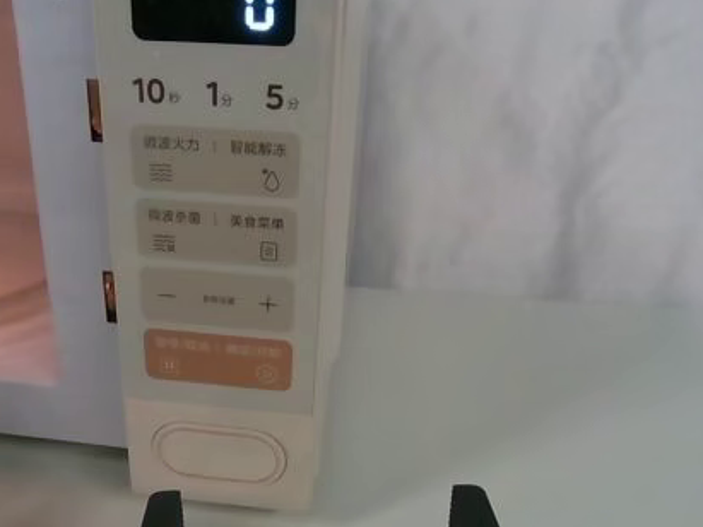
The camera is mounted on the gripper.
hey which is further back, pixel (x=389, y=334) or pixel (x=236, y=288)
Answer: Pixel (x=389, y=334).
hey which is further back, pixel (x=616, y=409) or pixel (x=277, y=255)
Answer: Pixel (x=616, y=409).
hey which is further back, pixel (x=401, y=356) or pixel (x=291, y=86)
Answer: Pixel (x=401, y=356).
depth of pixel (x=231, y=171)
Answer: 229 millimetres.
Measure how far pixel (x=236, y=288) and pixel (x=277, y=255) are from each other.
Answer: 20 millimetres.
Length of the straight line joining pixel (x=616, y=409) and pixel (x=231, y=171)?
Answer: 293 millimetres.
